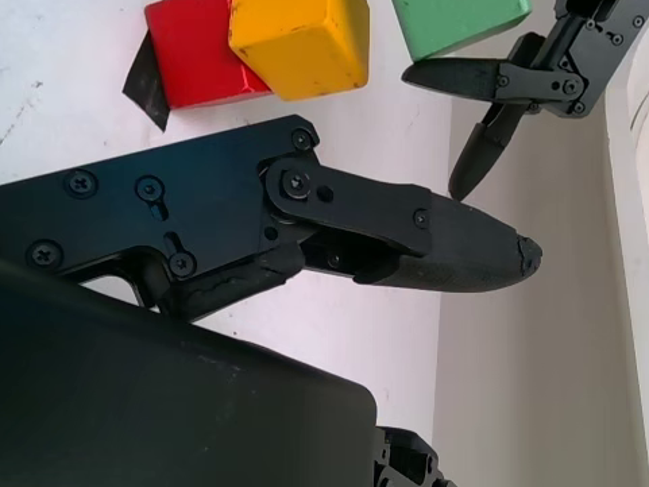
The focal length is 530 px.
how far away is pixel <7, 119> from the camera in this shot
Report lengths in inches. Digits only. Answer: 7.5
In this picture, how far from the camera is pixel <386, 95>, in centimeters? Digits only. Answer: 62.2
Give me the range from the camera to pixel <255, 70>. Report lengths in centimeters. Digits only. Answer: 25.0
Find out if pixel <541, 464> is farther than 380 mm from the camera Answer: yes
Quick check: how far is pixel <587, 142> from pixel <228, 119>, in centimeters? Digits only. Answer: 82.0
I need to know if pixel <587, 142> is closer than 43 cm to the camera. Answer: no
